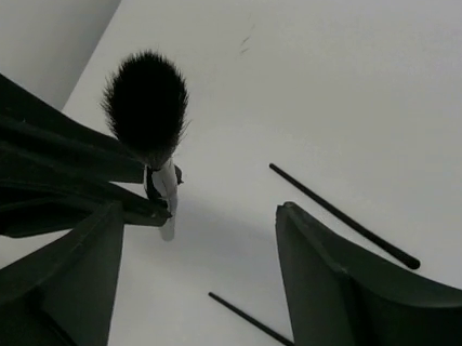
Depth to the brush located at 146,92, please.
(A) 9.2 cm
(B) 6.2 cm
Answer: (A) 9.2 cm
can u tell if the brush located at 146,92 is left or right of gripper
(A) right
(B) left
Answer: (B) left
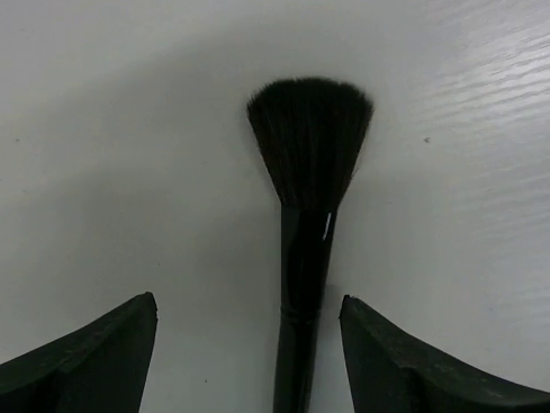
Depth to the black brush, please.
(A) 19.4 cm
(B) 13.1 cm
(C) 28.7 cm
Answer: (B) 13.1 cm
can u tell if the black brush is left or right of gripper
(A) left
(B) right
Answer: (B) right
